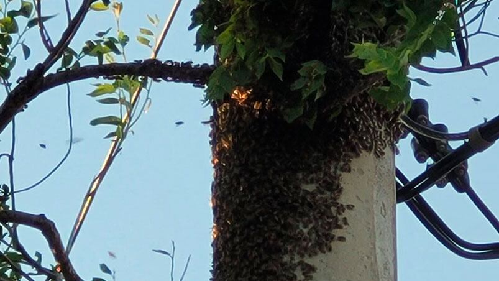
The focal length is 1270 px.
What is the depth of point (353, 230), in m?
1.562
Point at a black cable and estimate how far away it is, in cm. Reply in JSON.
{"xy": [435, 172], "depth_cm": 218.0}
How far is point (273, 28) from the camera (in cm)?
163.8
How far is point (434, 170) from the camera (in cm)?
218.3
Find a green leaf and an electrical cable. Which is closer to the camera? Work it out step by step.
Green leaf: at (106, 120), depth ≈ 194.3 cm
Electrical cable: at (432, 131), depth ≈ 219.8 cm
Comparison: 194.3 < 219.8
Closer: green leaf
